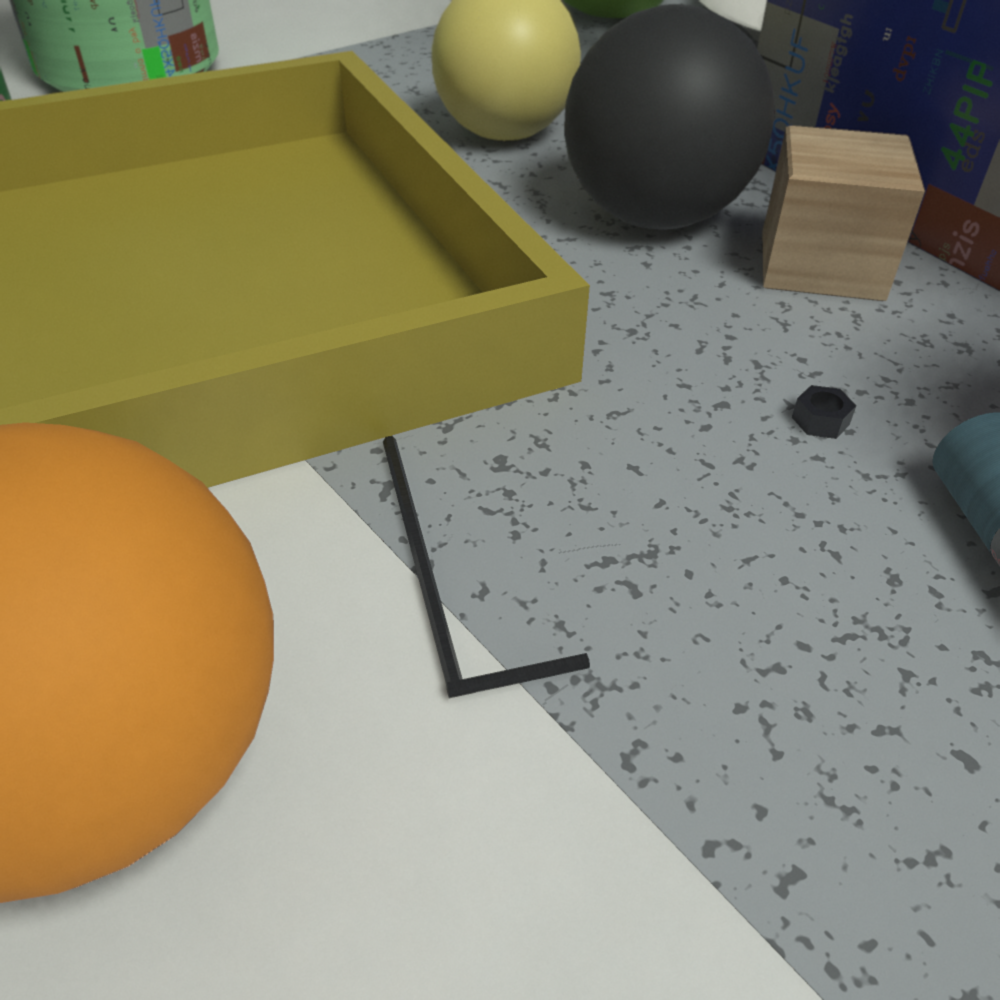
From the viewpoint, pixel (653, 328) is farther than the hex key at (437, 611) by approximately 81 mm.
From the viewpoint, the ball at (505, 64) is farther than the cube at (840, 212) by approximately 60 mm.
From the viewpoint, the nut at (823, 411) is farther than pixel (879, 728) by approximately 58 mm.
From the viewpoint, pixel (343, 79) is farther than pixel (75, 891) by approximately 195 mm.
